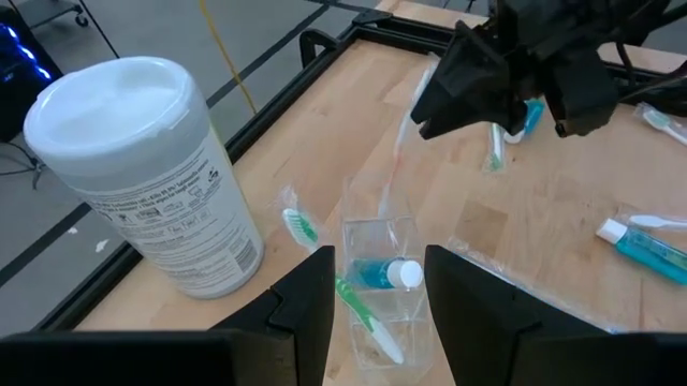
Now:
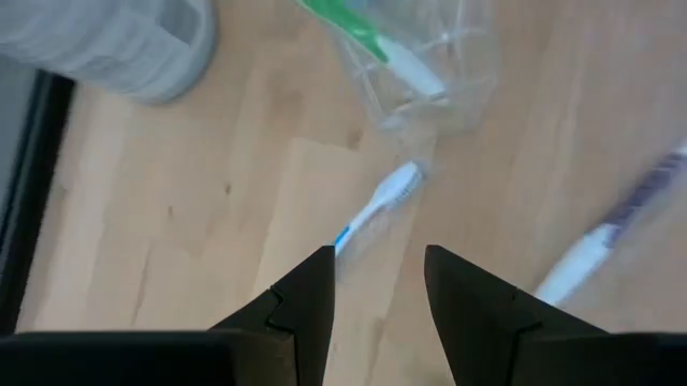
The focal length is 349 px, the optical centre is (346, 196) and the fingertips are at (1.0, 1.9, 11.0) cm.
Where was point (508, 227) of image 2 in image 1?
out of view
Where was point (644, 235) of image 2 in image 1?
out of view
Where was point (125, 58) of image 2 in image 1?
[205, 272]
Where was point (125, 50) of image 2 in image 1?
[208, 269]
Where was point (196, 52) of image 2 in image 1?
[248, 272]
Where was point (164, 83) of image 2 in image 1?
[219, 287]
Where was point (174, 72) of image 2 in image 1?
[226, 284]
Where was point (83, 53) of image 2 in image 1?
[187, 265]
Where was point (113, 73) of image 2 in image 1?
[191, 277]
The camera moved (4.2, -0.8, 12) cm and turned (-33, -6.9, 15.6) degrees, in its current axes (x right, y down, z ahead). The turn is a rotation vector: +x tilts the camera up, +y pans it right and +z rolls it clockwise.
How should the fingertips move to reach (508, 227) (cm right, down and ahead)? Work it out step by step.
Match in image 1: out of view, so can't triangulate
Depth ≈ 20.7 cm
Right of the camera = (x - centre x) * depth / focal length = (508 - 346) * 20.7 / 349 = 9.6 cm
Down from the camera = (y - centre y) * depth / focal length = (227 - 196) * 20.7 / 349 = 1.8 cm
Offset = (right, down, depth) - fingertips = (9.6, 1.8, 20.7) - (1.0, 1.9, 11.0) = (8.6, -0.1, 9.7) cm
If I closed now, would that point be between the fingertips? no
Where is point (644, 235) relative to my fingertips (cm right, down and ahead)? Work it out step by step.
Match in image 1: out of view, so can't triangulate
Depth ≈ 19.0 cm
Right of the camera ≈ 16.5 cm
Down from the camera ≈ 2.2 cm
Offset = (right, down, depth) - fingertips = (16.5, 2.2, 19.0) - (1.0, 1.9, 11.0) = (15.5, 0.3, 8.0) cm
If I closed now, would that point be between the fingertips? no
